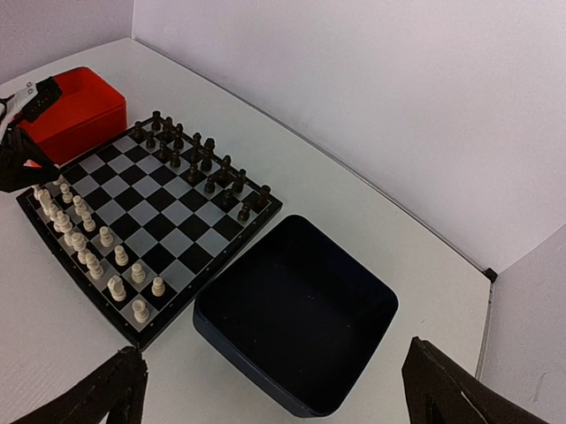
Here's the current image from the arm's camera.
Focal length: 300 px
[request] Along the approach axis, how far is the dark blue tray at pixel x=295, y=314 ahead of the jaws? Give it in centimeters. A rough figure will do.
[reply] 21 cm.
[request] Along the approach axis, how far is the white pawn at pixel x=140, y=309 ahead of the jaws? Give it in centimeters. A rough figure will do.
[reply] 14 cm.
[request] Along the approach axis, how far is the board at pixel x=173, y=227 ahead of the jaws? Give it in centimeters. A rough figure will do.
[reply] 27 cm.
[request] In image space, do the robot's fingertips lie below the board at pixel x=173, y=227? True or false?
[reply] True.
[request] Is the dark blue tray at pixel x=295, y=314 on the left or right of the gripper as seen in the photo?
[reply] Right.
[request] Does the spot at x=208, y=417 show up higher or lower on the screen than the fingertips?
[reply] Lower.
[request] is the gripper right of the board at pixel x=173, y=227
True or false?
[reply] True.
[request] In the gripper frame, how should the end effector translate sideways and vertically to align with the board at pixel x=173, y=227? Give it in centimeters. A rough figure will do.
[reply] Left by 13 cm, then down by 9 cm.
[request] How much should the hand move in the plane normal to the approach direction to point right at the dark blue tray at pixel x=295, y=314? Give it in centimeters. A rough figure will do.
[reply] Right by 3 cm, then down by 19 cm.
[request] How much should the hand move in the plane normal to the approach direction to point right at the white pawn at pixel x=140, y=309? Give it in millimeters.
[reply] Left by 133 mm, then down by 118 mm.
